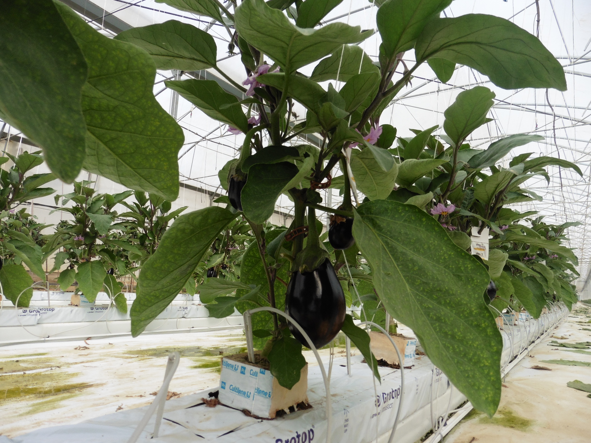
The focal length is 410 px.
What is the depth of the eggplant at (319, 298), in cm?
61.5
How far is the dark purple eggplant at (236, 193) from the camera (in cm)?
61.0
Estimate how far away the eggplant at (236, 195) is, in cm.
61.0
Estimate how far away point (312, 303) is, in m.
0.570
